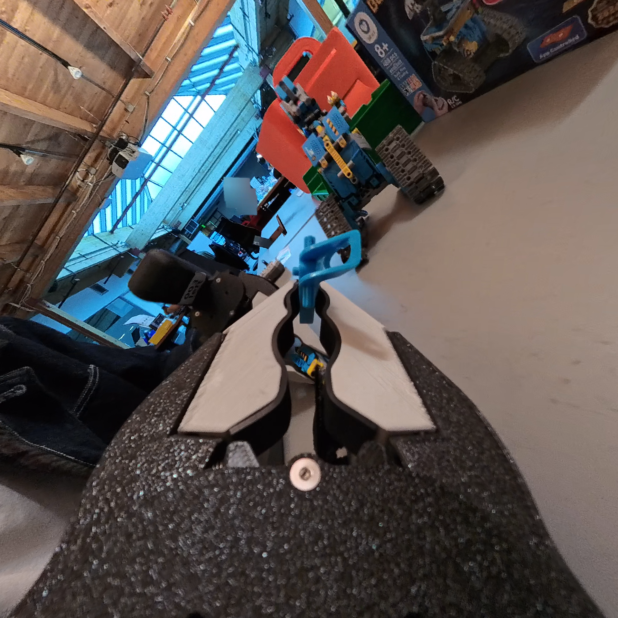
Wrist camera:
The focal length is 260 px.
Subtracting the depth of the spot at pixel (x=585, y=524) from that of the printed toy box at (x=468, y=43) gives twenty-six centimetres.
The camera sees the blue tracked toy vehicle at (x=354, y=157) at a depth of thirty-three centimetres.
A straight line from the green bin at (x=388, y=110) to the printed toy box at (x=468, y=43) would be twenty centimetres long.
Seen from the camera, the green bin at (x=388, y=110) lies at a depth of fifty-three centimetres.
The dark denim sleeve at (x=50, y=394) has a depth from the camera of thirty-one centimetres.
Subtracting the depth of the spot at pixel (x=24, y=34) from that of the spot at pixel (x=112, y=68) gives one hundred eight centimetres.
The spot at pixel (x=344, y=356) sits nine centimetres from the camera.
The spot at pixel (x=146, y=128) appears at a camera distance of four hundred twenty centimetres.
